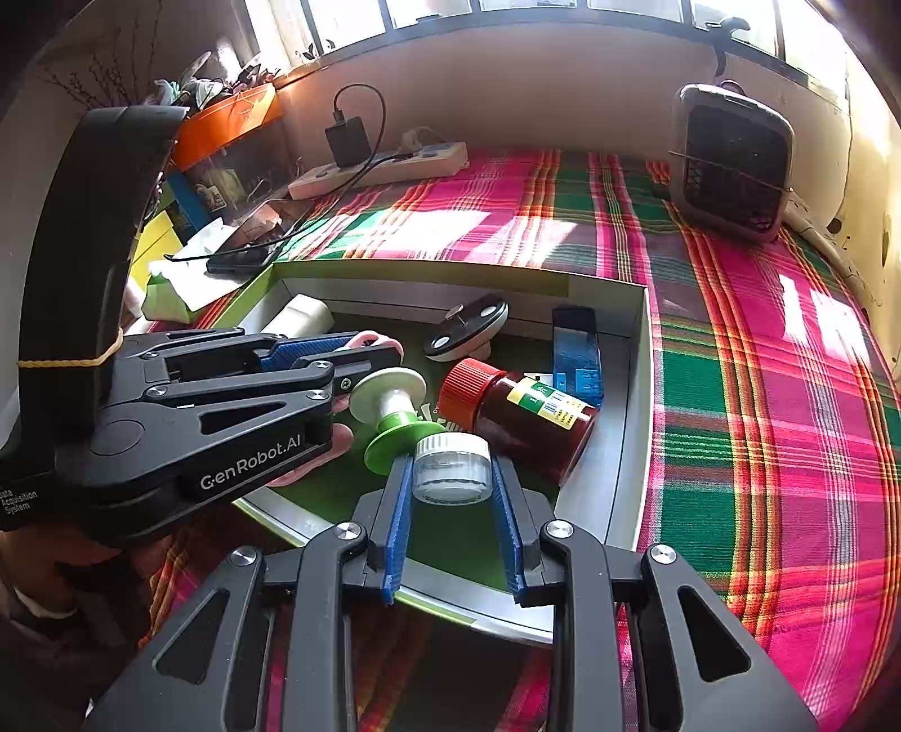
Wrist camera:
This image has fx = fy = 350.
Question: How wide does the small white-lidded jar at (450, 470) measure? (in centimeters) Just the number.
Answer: 2.6

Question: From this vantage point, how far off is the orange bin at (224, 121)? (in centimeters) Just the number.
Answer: 34.3

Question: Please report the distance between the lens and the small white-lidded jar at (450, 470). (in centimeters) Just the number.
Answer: 10.8

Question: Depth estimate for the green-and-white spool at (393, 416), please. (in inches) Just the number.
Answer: 5.1

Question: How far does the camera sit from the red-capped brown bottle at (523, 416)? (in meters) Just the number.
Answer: 0.115

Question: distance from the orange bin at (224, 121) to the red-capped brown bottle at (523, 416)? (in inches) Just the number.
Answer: 23.8

